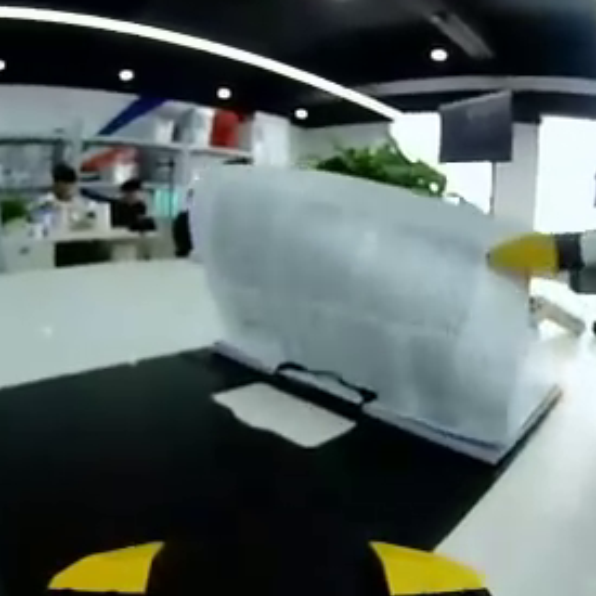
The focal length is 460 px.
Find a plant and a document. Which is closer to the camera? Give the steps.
Plant: pixel (384, 163), depth ≈ 80.9 cm
Document: pixel (356, 289), depth ≈ 33.1 cm
Compare the depths: 33.1 < 80.9
Closer to the camera: document
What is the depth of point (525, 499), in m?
0.231
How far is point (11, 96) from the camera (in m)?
3.965
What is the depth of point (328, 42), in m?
4.059
